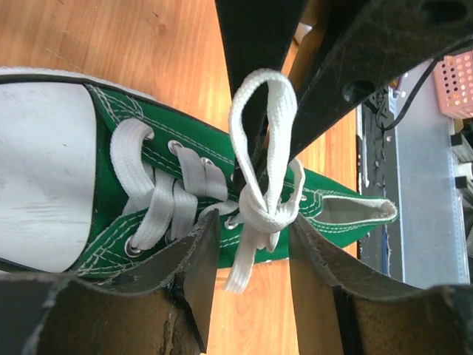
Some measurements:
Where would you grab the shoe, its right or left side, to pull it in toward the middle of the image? right
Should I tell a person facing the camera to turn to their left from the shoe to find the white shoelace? yes
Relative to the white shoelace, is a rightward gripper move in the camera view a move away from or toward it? away from
